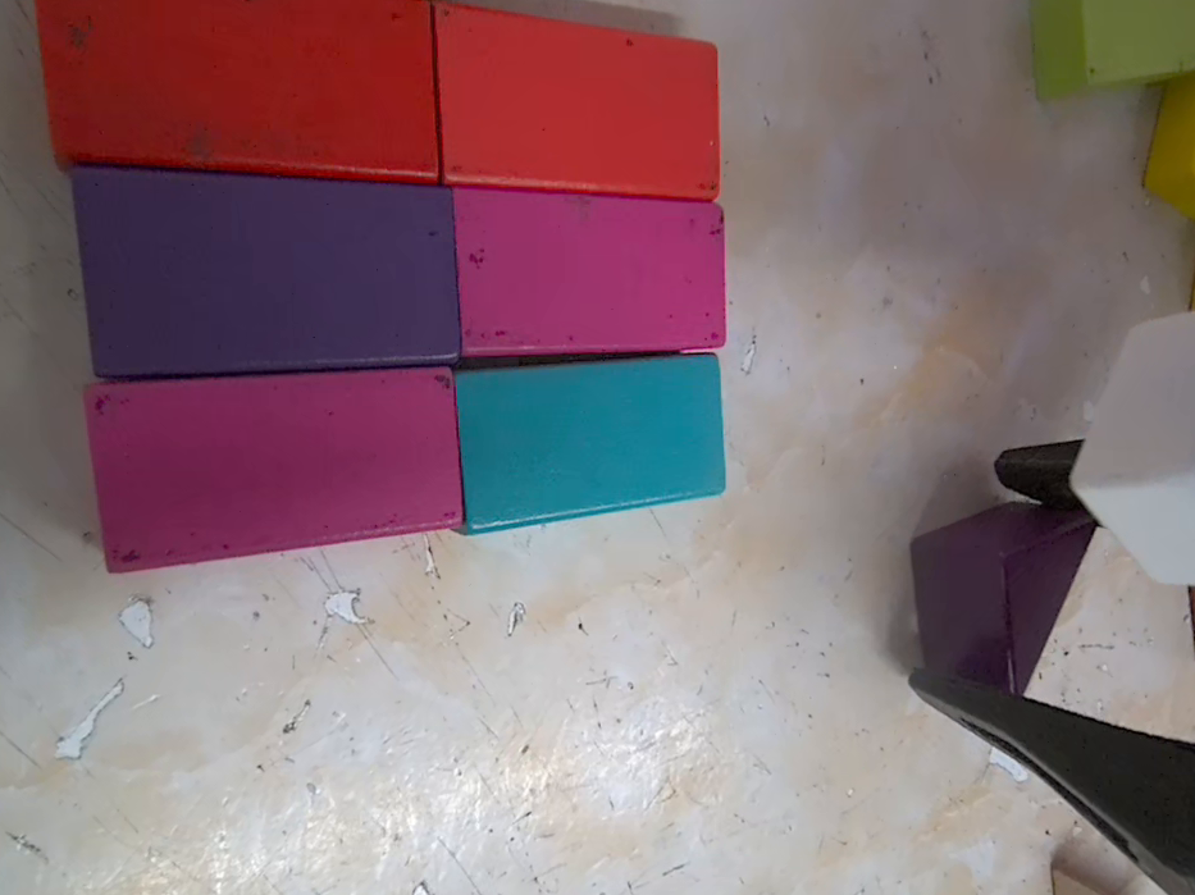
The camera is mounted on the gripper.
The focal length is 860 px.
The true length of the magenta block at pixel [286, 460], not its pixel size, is 2.3 inches.
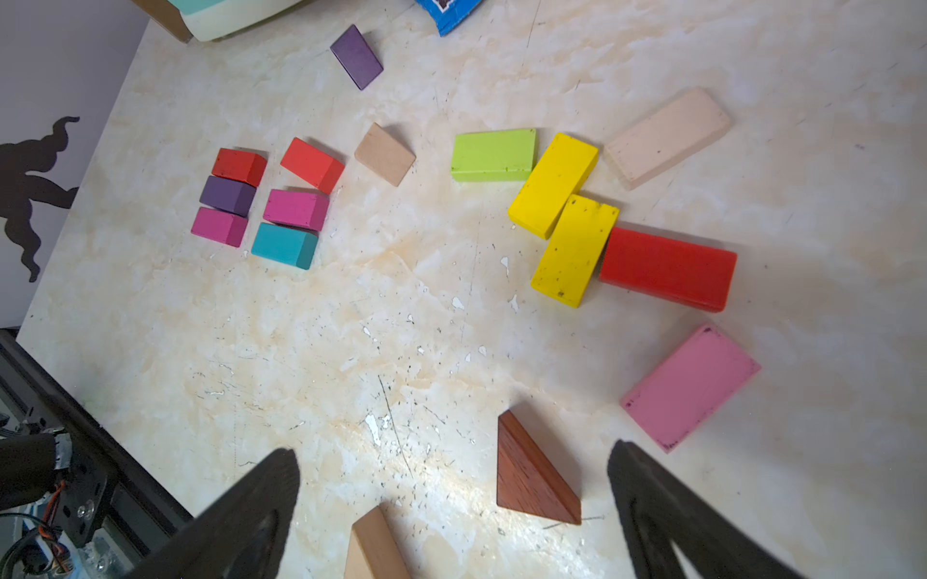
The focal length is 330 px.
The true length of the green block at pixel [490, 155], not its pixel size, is 2.3 inches.
